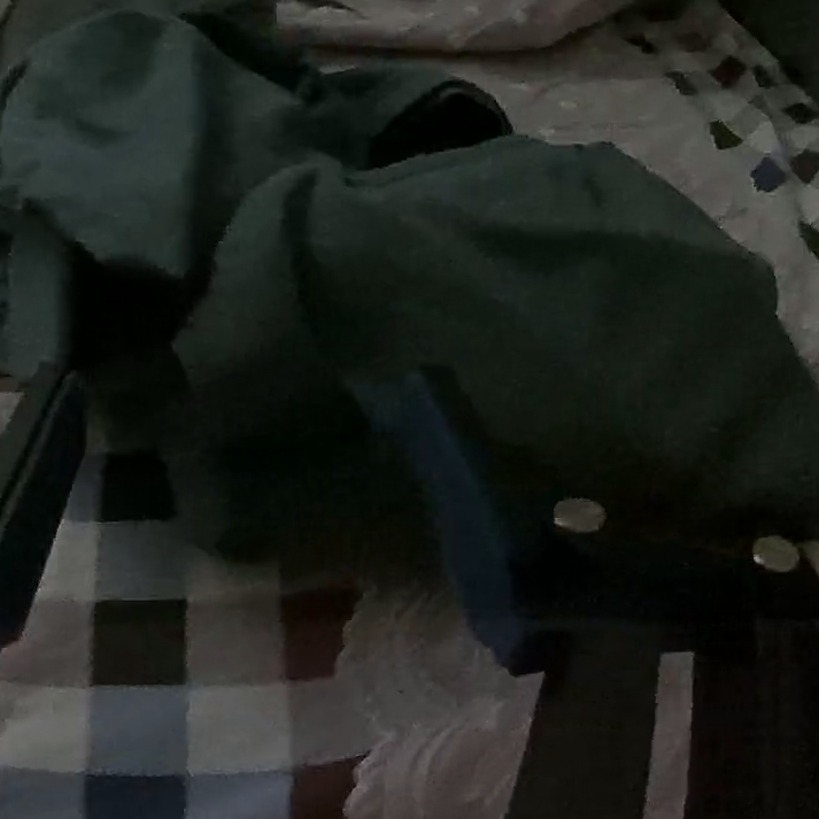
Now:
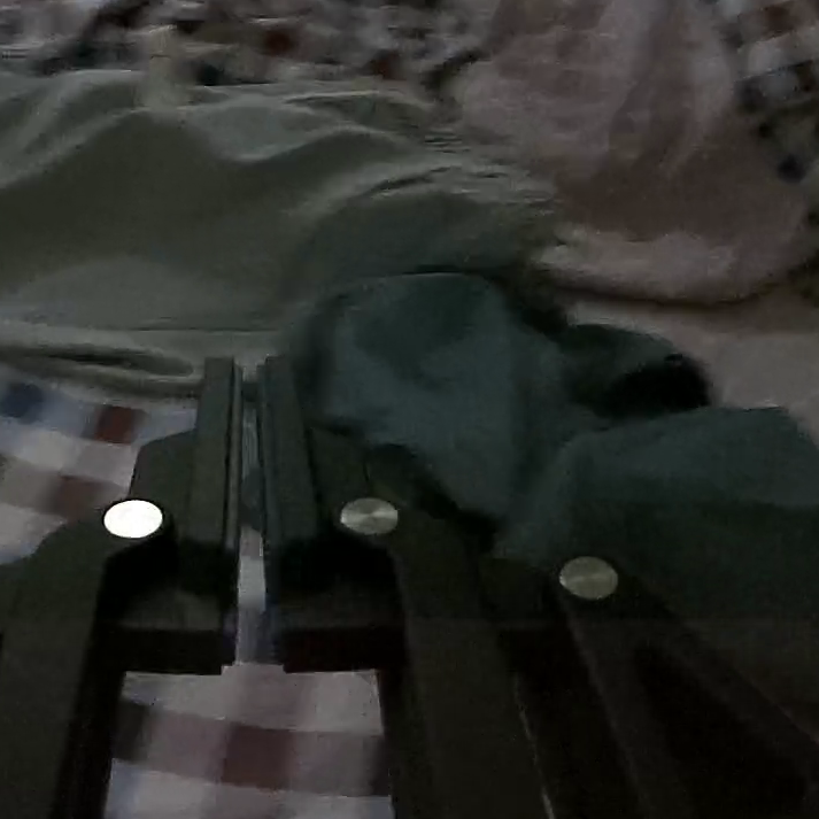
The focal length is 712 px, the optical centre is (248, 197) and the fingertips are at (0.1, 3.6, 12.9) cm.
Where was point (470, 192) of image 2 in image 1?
out of view
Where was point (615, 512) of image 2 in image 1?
[352, 262]
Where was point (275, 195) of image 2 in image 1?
out of view
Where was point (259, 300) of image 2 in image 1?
out of view
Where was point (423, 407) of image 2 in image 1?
[90, 161]
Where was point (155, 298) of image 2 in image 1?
out of view
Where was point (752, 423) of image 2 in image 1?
[561, 154]
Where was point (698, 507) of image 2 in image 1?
[476, 242]
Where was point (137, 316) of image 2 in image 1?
out of view
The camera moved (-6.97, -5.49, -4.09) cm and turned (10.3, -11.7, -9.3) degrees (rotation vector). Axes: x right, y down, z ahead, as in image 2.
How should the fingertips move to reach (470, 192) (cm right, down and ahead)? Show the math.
Match in image 1: out of view, so can't triangulate
Estimated depth: about 34.3 cm
Right of the camera: about 11.1 cm
Down from the camera: about -0.3 cm
Offset = (right, down, depth) - fingertips = (11.1, -0.3, 34.3) - (0.1, 3.6, 12.9) = (11.0, -3.9, 21.4) cm
Would closing now pinch that exact spot? no
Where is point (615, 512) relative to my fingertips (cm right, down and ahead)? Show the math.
Match in image 1: (352, 262)
Lens distortion: too large to triangulate
Estimated depth: about 18.8 cm
Right of the camera: about 11.7 cm
Down from the camera: about 10.0 cm
Offset = (right, down, depth) - fingertips = (11.7, 10.0, 18.8) - (0.1, 3.6, 12.9) = (11.6, 6.4, 5.9) cm
Would closing now pinch that exact spot? no
